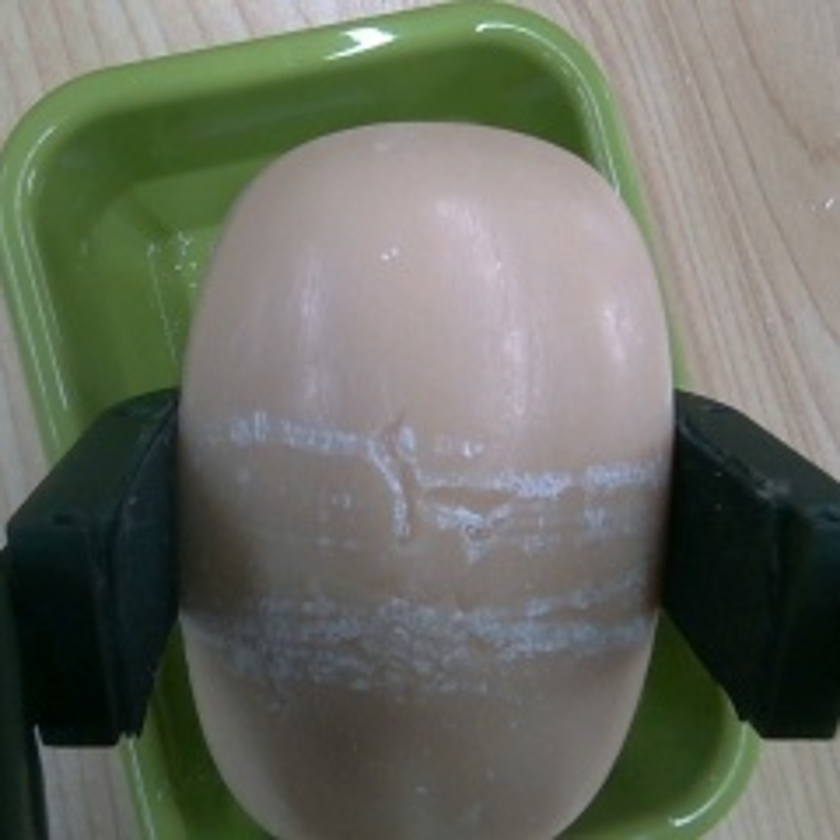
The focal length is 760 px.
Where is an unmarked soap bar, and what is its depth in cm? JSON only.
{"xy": [425, 400], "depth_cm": 7.5}
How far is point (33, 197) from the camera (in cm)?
10.2
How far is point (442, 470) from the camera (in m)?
0.07
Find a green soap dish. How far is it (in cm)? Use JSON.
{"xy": [131, 159], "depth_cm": 11.6}
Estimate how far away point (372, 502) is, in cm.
7.6
